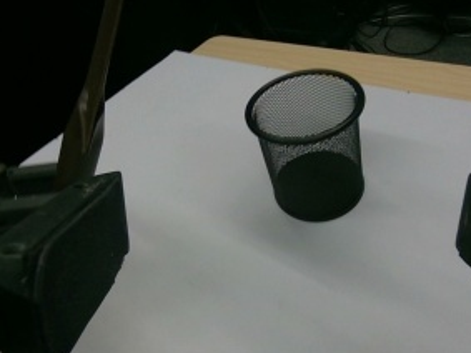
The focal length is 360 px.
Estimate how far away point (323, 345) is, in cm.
24.0
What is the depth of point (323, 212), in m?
0.304
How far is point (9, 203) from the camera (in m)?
0.177
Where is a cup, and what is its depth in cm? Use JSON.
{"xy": [305, 109], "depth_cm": 30.9}
